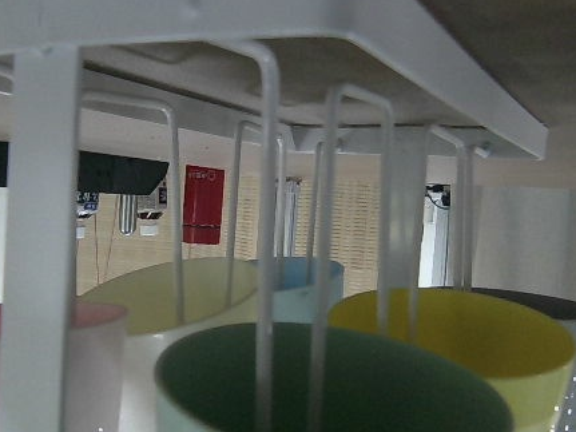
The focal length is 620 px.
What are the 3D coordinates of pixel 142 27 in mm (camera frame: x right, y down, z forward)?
(-26, -34, 111)

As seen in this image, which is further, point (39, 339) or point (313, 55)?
point (313, 55)

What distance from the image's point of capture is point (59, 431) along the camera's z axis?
13.2 cm

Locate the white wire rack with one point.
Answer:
(47, 234)

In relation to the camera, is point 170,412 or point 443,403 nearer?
point 170,412

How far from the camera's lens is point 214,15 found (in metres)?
0.10

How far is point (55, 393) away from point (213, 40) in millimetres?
81

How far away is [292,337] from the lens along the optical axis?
0.17m

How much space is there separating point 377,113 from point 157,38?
178 millimetres

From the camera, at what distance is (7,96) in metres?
0.31

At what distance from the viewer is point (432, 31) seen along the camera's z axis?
132 millimetres

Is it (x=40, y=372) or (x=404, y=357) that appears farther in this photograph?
(x=404, y=357)

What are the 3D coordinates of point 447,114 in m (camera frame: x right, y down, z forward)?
(0.066, -0.042, 0.260)

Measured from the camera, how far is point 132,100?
0.23m

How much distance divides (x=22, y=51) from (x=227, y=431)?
0.337 ft

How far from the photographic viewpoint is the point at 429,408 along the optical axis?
0.16 meters

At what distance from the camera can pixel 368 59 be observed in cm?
17.2

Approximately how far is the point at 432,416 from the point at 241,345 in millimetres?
52
